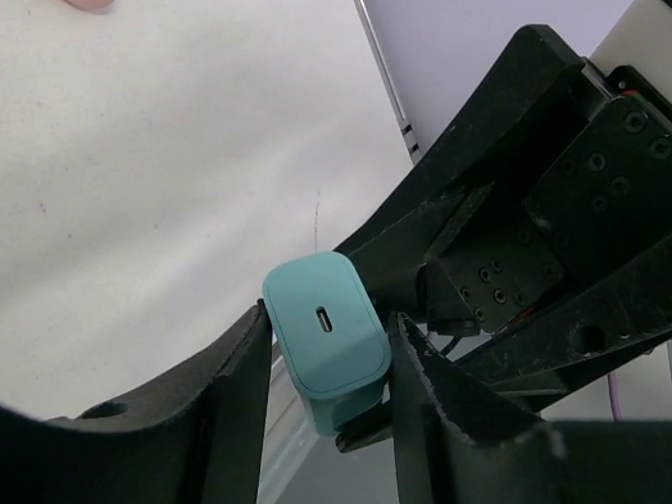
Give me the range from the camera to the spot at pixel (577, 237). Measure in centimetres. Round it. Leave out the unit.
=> 15
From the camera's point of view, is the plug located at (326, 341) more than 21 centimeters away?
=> no
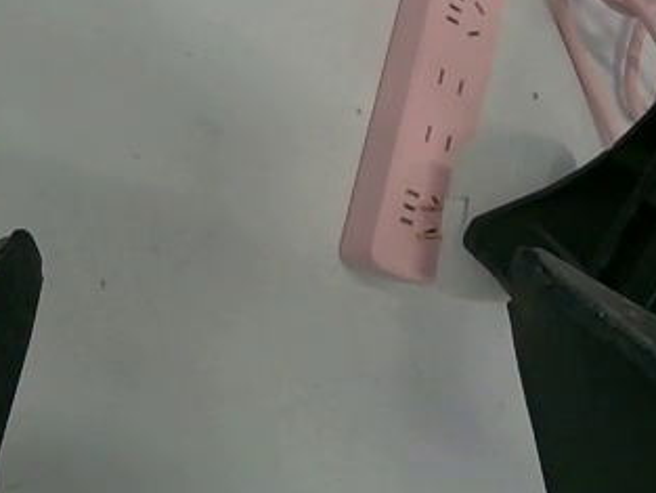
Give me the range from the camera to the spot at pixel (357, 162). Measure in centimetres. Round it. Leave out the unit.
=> 38
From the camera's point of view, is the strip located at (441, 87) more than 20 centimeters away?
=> yes
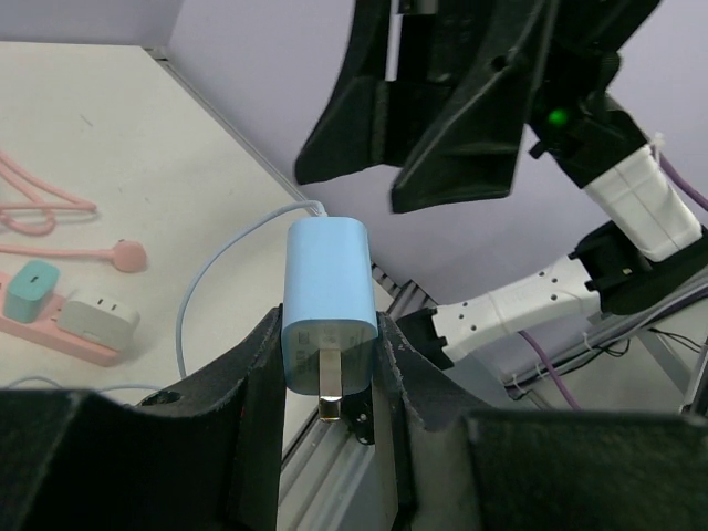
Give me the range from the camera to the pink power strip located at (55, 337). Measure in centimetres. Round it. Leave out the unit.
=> 41
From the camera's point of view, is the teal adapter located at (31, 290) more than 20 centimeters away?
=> yes
